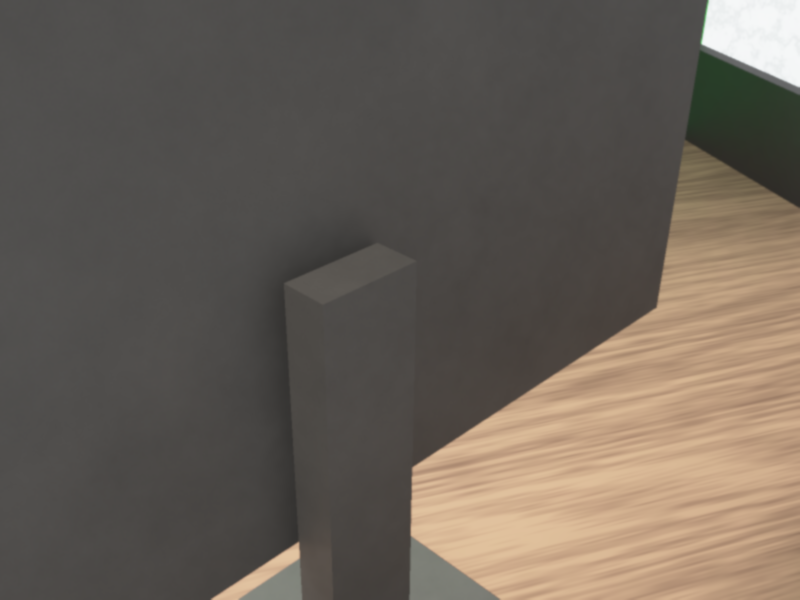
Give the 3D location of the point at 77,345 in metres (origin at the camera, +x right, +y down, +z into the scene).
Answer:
(-0.116, 0.016, 0.343)

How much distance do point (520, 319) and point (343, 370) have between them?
0.172 metres

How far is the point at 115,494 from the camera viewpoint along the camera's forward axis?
0.382 m

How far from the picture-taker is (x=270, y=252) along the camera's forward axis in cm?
39.5

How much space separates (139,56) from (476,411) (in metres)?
0.310

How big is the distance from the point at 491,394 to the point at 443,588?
14.1cm

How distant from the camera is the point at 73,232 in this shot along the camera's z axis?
12.82 inches

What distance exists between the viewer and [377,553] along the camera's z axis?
48.8cm

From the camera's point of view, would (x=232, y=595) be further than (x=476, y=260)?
Yes

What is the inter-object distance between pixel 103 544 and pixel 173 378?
0.242ft

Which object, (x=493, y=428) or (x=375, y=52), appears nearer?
(x=375, y=52)

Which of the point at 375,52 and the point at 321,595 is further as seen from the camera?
the point at 321,595

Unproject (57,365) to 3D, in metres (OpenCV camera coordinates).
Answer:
(-0.122, 0.023, 0.340)

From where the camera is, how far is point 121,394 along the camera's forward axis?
36.6 centimetres

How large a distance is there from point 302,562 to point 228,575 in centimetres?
4.5

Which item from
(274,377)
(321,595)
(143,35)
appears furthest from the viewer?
(321,595)

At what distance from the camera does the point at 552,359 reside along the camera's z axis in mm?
603

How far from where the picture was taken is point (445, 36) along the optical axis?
1.390 ft

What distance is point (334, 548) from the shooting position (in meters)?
0.459

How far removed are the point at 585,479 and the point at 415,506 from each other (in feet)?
0.434

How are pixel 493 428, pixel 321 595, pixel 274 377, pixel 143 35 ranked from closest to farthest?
pixel 143 35, pixel 274 377, pixel 321 595, pixel 493 428

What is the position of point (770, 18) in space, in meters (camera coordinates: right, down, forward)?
(1.184, -0.900, 3.063)

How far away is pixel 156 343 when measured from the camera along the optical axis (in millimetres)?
369
